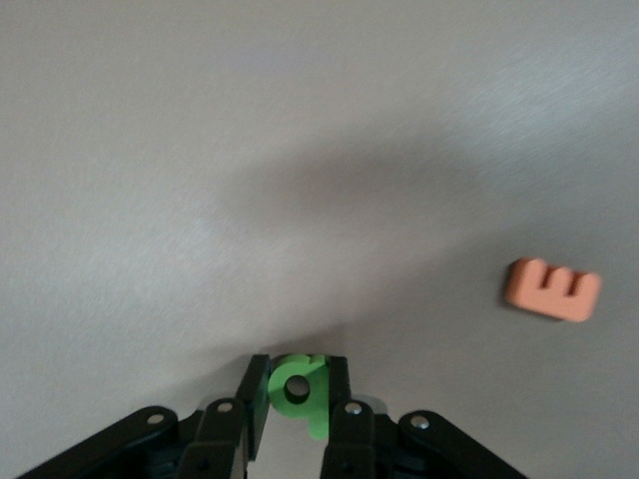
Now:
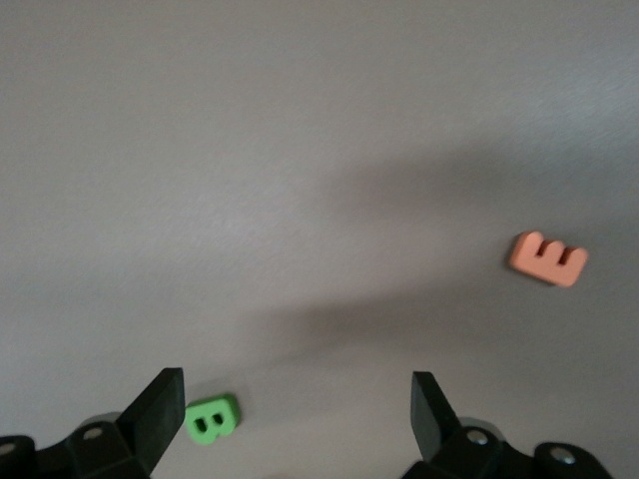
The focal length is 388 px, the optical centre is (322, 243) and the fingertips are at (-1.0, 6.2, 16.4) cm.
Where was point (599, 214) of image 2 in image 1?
[606, 227]
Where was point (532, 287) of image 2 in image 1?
[538, 327]
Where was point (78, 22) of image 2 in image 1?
out of view
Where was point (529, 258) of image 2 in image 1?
[532, 292]
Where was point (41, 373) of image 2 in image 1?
out of view
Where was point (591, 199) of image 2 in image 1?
[595, 210]
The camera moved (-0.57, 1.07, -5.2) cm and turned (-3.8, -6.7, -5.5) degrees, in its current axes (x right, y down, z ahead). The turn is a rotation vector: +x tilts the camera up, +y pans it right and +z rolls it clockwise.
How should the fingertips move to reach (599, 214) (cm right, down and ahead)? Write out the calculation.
Match in image 1: (606, 227)
Lens distortion: small
Without the rotation = (606, 227) rotated by (3.8, 6.7, 5.5) degrees = (685, 231)
Shift in x = 685 - 599 = 86 px
Pixels from centre = 685 - 322 = 363 px
Depth = (focal length * move right - pixels from centre * move ahead) / shift = (388 * (-0.57) - 363 * (-5.2)) / 86 = (-221.16 - (-1887.6)) / 86 = 1666.44 / 86 = 19.4 cm
Right of the camera ~ 14.0 cm
Down from the camera ~ -1.5 cm
Offset = (right, down, depth) - fingertips = (14.0, -1.5, 19.4) - (-1.0, 6.2, 16.4) = (15.0, -7.7, 3.0) cm
Would closing now pinch that exact spot? no
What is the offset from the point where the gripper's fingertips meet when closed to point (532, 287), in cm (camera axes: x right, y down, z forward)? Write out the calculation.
Match in image 1: (538, 327)
Lens distortion: small
Without the rotation = (538, 327) rotated by (3.8, 6.7, 5.5) degrees = (589, 329)
Shift in x = 589 - 532 = 57 px
Pixels from centre = 589 - 322 = 267 px
Depth = (focal length * move right - pixels from centre * move ahead) / shift = (388 * (-0.57) - 267 * (-5.2)) / 57 = (-221.16 - (-1388.4)) / 57 = 1167.24 / 57 = 20.5 cm
Right of the camera = (x - centre x) * depth / focal length = (532 - 322) * 20.5 / 388 = 11.1 cm
Down from the camera = (y - centre y) * depth / focal length = (287 - 243) * 20.5 / 388 = 2.3 cm
Offset = (right, down, depth) - fingertips = (11.1, 2.3, 20.5) - (-1.0, 6.2, 16.4) = (12.1, -3.9, 4.1) cm
Would closing now pinch that exact spot? no
